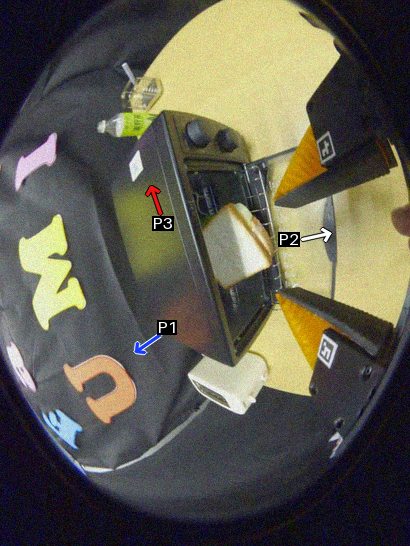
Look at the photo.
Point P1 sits 0.58 m from the camera.
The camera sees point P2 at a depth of 0.22 m.
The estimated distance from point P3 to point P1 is 0.60 m.
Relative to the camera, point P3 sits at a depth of 0.19 m.
